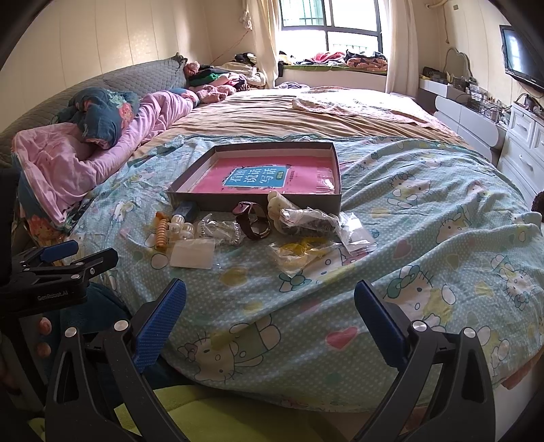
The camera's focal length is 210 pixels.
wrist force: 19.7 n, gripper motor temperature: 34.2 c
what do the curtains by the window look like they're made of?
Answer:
they look like they're made of light fabric.
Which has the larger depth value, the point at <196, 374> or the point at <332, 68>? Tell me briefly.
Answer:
I'd go with the point at <332, 68>.
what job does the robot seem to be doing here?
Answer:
it looks like it's picking up or sorting a bunch of small items next to a shallow tray.
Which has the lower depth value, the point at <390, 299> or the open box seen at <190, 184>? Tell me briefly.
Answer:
The point at <390, 299> is nearer the lens.
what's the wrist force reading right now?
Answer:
19.7 n
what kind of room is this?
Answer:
it looks like a bedroom with a big bed in it.
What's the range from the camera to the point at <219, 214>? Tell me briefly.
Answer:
Around 13.5 inches.
